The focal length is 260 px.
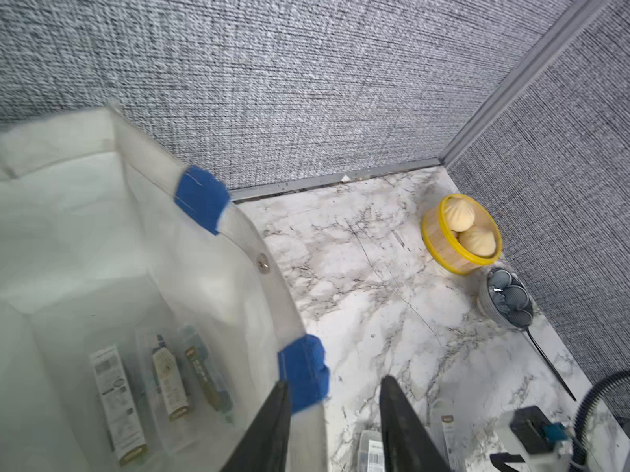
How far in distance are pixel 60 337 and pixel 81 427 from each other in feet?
0.292

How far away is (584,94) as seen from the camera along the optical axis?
1.670ft

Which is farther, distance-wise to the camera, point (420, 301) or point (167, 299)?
point (420, 301)

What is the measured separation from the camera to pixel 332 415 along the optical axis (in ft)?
1.142

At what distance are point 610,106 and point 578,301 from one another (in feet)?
1.297

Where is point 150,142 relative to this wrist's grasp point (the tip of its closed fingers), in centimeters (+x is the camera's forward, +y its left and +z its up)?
(10.0, 12.1, 11.3)

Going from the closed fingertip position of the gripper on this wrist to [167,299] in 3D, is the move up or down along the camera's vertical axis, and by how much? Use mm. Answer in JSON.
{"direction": "down", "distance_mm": 22}

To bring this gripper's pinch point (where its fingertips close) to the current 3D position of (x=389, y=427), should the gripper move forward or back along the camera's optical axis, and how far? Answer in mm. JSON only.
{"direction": "back", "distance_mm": 20}

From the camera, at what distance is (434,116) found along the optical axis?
1.973 feet

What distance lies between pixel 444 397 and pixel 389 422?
1.423 ft

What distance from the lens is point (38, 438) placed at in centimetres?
23.6

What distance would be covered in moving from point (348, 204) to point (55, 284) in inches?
16.72

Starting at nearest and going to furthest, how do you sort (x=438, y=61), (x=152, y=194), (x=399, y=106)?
(x=152, y=194) → (x=438, y=61) → (x=399, y=106)

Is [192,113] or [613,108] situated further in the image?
[613,108]

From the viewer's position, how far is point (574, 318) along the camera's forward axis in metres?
0.594

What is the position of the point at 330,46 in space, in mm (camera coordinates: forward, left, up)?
(360, -22, 240)

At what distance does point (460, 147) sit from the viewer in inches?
28.85

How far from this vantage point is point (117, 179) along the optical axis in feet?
0.734

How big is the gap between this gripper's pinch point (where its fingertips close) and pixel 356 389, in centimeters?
32.4

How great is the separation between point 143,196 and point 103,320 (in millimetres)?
176

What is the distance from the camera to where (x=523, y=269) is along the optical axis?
0.668 meters

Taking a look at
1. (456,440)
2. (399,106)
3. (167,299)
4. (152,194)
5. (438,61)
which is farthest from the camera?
(399,106)

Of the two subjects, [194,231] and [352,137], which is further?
[352,137]

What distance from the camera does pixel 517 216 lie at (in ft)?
2.157

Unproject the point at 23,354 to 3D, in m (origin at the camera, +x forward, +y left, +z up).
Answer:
(0.262, 0.271, -0.104)

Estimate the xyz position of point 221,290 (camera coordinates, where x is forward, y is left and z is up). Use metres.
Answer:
(0.250, 0.086, -0.048)

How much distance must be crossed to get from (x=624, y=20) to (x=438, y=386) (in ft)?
2.271
